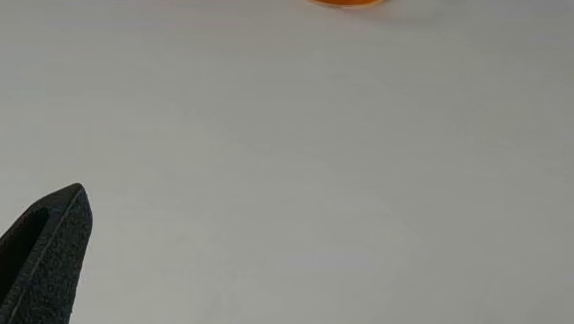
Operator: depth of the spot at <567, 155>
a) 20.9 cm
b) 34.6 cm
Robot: b
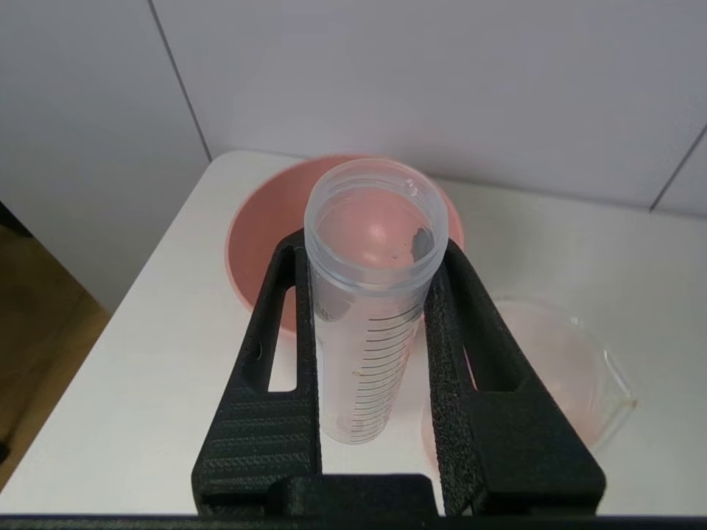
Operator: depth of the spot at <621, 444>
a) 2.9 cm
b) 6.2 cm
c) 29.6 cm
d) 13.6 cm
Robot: c
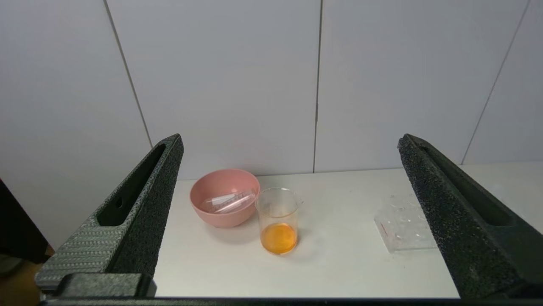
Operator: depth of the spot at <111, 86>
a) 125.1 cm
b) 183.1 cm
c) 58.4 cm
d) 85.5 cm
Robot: c
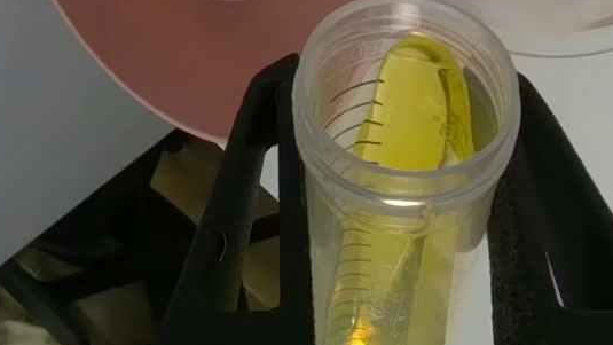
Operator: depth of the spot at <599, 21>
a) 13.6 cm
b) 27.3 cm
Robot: a
